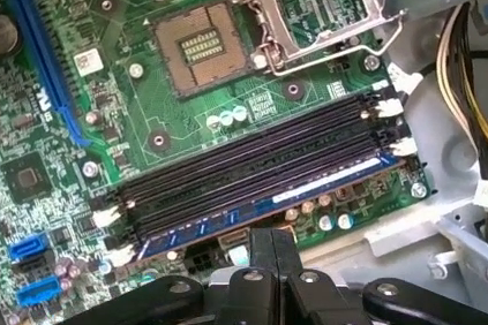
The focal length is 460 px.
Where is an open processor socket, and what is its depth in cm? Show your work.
Location: (205, 46)
Edges: (188, 10), (214, 84)
Apparent span = √((214 - 188)² + (84 - 10)²) = 78 px
Real span ≈ 4.0 cm
Depth = focal length × real span / apparent span = 460 × 4.0 / 78 = 23.6 cm
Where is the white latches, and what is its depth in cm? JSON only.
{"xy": [391, 106], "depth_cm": 22.0}
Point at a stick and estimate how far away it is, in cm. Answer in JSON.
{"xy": [262, 203], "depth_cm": 21.9}
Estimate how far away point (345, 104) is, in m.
0.233
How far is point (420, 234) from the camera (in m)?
0.246
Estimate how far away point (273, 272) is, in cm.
12.7
